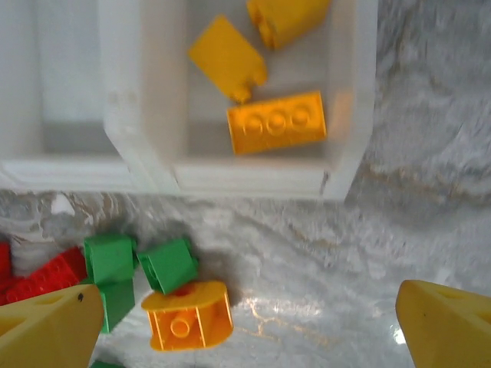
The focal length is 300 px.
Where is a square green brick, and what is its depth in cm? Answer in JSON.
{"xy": [169, 266], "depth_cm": 21.6}
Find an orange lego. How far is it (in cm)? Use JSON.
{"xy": [287, 122], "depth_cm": 20.2}
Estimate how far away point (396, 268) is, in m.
0.220
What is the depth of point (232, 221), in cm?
23.1
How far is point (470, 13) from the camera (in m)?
0.193
